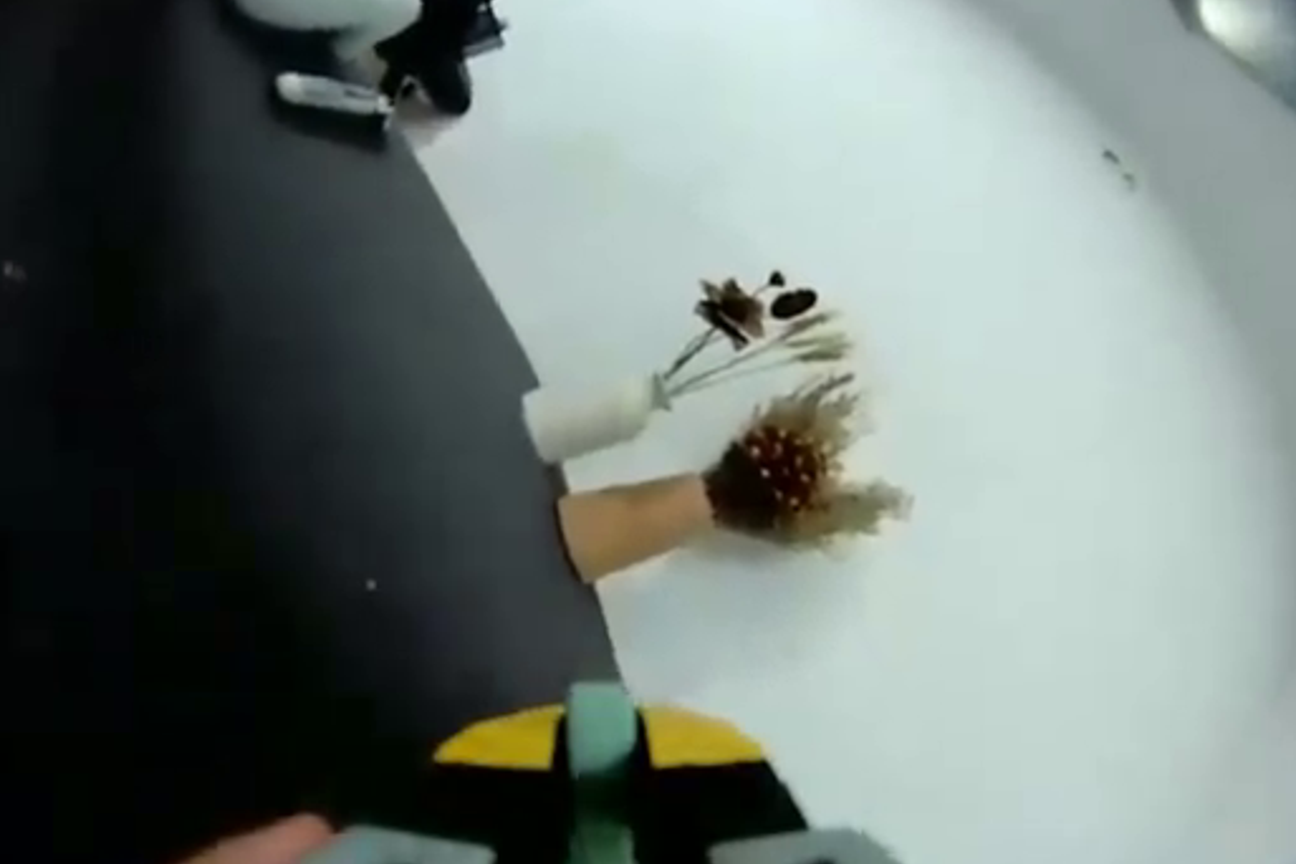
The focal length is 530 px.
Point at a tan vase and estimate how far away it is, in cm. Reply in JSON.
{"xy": [620, 526], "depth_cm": 47.5}
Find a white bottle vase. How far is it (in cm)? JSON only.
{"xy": [569, 423], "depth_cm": 48.7}
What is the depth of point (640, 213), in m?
0.75
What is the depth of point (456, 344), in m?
0.31
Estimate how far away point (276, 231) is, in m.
0.12
